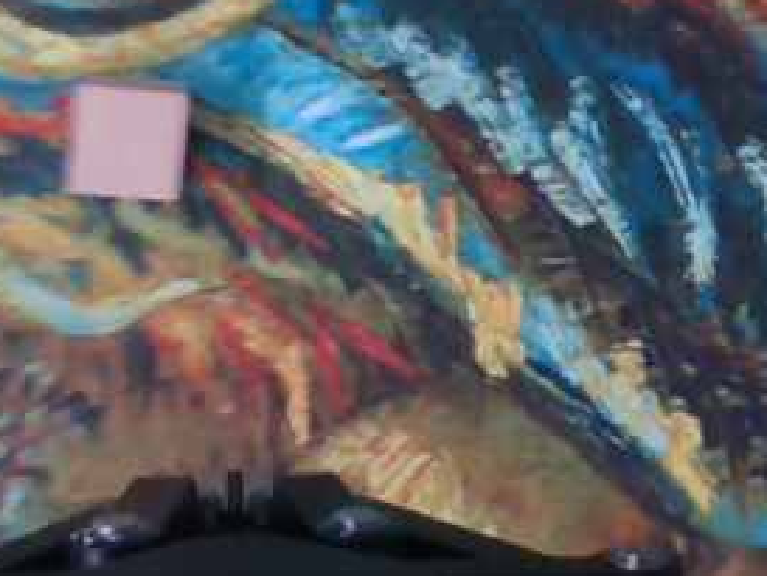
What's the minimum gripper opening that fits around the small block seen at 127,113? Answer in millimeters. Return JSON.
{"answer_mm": 31}
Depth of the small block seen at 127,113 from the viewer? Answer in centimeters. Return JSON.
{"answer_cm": 33.7}
